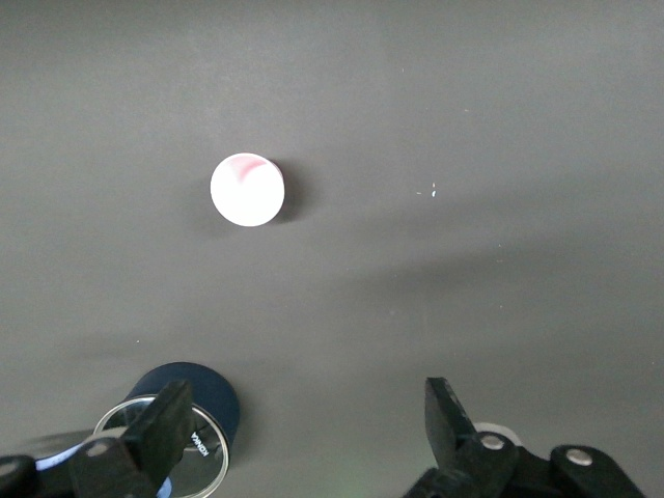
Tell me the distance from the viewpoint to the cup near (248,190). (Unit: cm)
Around 46.3 centimeters

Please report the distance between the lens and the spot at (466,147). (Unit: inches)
Around 19.1 inches

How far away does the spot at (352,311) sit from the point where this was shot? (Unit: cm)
Around 54.6 centimeters

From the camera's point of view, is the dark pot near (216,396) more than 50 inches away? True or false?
False

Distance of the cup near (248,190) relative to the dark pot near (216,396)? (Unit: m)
Around 0.280 meters

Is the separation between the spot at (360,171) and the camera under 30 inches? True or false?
True

